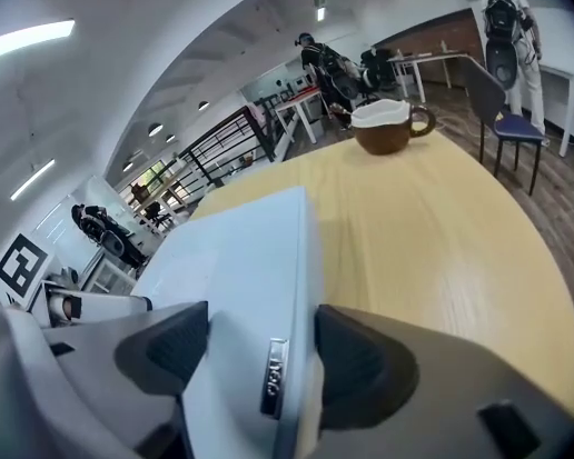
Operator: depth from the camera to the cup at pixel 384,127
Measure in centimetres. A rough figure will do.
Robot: Its depth is about 20 centimetres.
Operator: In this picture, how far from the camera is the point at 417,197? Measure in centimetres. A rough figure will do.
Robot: That's 17 centimetres.
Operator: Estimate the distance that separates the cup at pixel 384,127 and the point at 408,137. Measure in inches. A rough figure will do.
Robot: Best guess: 2 inches.
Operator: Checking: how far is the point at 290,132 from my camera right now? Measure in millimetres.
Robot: The camera is 3225 millimetres from the point at 290,132.
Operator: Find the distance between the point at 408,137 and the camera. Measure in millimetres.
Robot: The point at 408,137 sits about 216 millimetres away.
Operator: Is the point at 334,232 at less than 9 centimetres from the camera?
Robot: no
